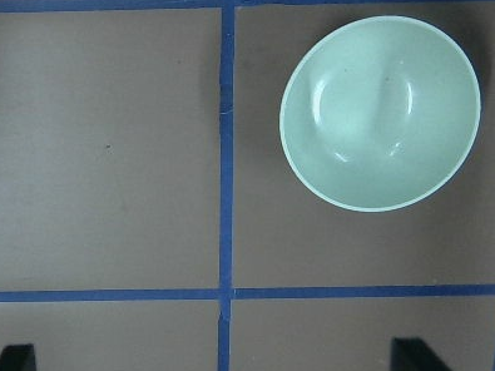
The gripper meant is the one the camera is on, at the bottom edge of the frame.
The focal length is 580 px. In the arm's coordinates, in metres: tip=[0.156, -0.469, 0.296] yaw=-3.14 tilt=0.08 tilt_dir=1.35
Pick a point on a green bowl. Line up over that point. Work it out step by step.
Green bowl: at (382, 107)
Spot straight below the gripper: (189, 145)
Error right in the image ≈ 0.148 m
Error up in the image ≈ 0.028 m
Image right, in the arm's axes = (cos(yaw), sin(yaw)) = (cos(-3.14), sin(-3.14)) = (-1.000, -0.002)
Image up, in the arm's axes = (-sin(yaw), cos(yaw)) = (0.002, -1.000)
Move = error right × image right + error up × image up = 0.148 × (-1.000, -0.002) + 0.028 × (0.002, -1.000) = (-0.148, -0.028) m
New position = tip + move = (0.156, -0.469) + (-0.148, -0.028) = (0.008, -0.497) m
Distance to move = √((-0.148)² + (-0.028)²) = 0.151 m
Lined up before moving (within 0.02 m)? 0.151 ≥ 0.02, so no
